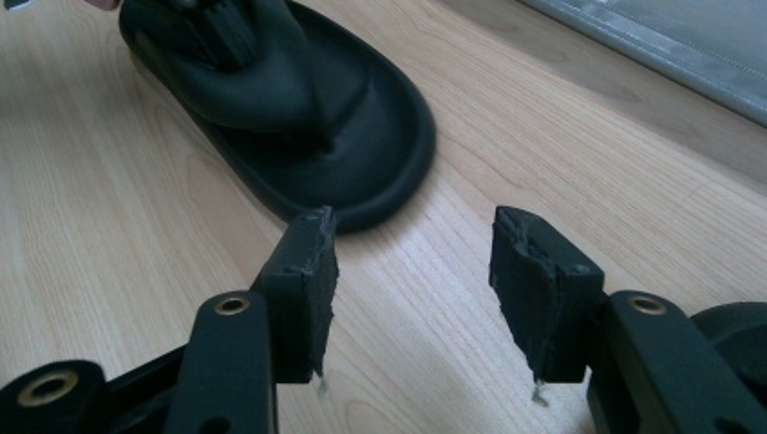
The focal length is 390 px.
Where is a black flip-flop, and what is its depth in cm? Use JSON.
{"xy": [308, 109], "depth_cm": 18.9}
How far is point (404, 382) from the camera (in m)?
0.162
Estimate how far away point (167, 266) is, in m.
0.203
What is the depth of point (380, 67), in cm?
23.7
